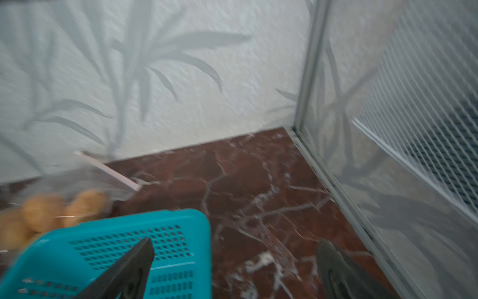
[INFO] the teal basket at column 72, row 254 side-to-side offset from the fingertips: left 0.25 metres
[INFO] gripper approach offset of the teal basket: 0.10 metres
